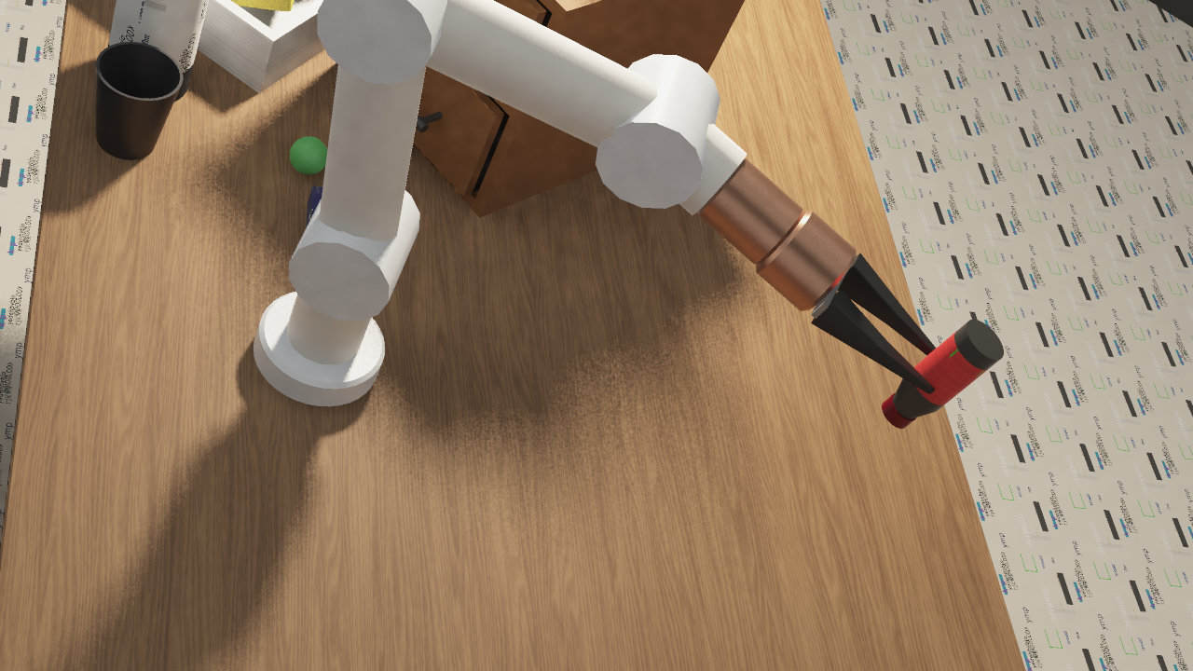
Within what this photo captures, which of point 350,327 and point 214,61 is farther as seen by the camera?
point 214,61

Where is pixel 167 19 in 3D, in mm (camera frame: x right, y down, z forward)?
(-427, -315, 1741)

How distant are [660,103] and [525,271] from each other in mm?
429

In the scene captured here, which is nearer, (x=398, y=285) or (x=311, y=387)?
(x=311, y=387)

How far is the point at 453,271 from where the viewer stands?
5.966ft

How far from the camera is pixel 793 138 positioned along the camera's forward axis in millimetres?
2168

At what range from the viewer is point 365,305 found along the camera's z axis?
154.4 centimetres

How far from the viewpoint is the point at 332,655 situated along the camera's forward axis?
1.48 metres

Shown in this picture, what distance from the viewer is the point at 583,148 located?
1934 mm

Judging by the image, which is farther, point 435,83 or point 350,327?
point 435,83

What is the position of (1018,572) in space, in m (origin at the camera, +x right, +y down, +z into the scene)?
(0.758, 0.426, 3.145)

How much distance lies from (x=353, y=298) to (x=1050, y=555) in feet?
6.59

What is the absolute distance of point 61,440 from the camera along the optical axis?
1523mm

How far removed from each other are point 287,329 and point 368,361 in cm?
8.1

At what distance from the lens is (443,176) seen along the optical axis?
190.5 centimetres

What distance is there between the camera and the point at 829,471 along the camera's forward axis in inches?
71.53

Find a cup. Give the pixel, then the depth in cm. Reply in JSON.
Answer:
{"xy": [127, 115], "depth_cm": 170.7}

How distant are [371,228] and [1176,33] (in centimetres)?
364.2
